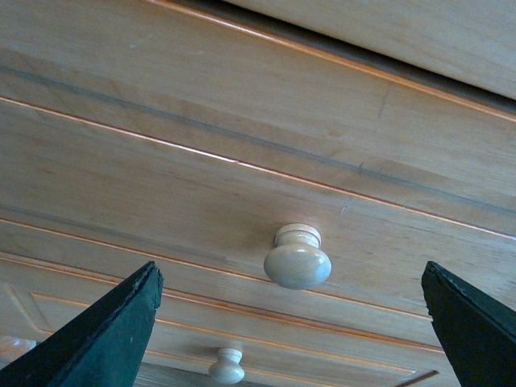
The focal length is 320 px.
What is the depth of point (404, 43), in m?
0.075
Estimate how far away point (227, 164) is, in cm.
10.9
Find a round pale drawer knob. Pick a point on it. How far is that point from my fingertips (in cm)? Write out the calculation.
Where the fingertips would meet: pixel (283, 269), depth ~ 10.0 cm
Round pale drawer knob: pixel (296, 265), depth ~ 11.6 cm
Ahead = object depth - fingertip depth = 11.6 - 10.0 = 1.6 cm
Right of the fingertips ~ 0.6 cm
Down from the fingertips ~ 0.2 cm
Total distance = sqrt(ahead**2 + right**2 + down**2) = sqrt(1.6**2 + 0.6**2 + 0.2**2) = 1.7 cm
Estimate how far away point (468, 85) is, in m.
0.086
